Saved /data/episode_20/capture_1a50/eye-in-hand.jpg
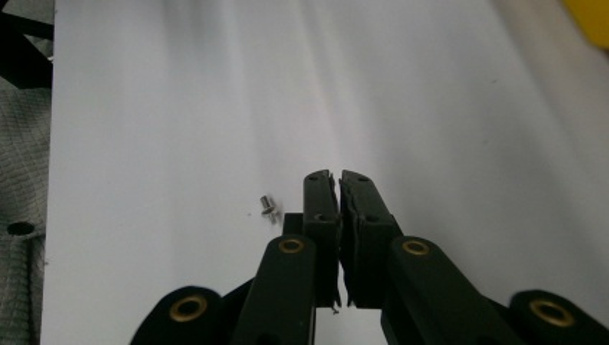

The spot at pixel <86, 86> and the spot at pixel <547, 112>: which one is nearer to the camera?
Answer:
spot at pixel <547, 112>
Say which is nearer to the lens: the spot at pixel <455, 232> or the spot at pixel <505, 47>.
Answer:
spot at pixel <455, 232>
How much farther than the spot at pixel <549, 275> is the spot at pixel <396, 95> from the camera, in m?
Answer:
0.040
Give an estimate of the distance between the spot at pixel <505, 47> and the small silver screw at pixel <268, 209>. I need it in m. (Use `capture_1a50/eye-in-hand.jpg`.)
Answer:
0.155
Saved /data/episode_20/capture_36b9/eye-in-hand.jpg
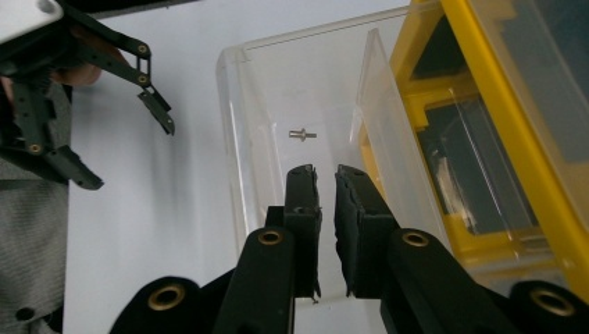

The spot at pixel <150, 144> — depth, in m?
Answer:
0.354
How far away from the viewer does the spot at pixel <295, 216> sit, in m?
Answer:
0.076
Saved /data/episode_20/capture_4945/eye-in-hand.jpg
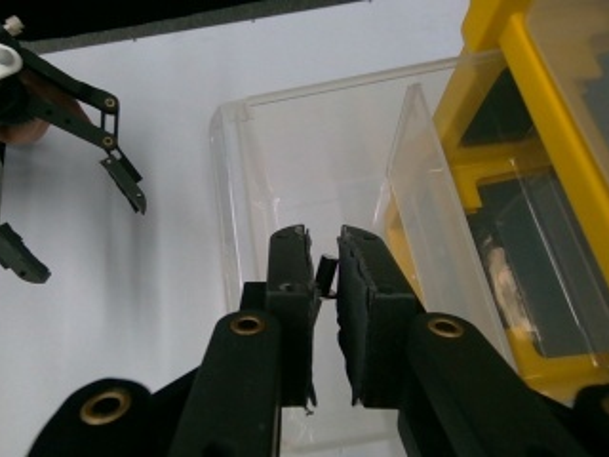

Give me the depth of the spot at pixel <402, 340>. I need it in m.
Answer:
0.077
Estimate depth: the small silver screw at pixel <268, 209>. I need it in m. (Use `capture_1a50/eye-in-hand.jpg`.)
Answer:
0.166
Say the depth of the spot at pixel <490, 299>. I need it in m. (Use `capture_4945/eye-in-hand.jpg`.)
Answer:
0.127
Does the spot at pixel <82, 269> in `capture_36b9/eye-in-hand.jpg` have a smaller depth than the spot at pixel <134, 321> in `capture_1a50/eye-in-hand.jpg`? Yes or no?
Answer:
no
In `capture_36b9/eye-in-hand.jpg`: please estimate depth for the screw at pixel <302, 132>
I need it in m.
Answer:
0.338
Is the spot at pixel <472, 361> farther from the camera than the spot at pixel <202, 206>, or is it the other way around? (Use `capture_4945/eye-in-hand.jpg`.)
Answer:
spot at pixel <202, 206>
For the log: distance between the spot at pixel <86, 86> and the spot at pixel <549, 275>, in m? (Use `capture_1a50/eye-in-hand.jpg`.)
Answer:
0.298
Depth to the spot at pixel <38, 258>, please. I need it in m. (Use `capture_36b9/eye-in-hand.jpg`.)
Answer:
0.372
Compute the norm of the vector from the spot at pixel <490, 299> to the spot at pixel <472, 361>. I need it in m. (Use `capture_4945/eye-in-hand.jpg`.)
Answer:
0.071
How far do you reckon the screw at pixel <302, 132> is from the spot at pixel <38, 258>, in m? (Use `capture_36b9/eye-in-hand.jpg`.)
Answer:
0.362
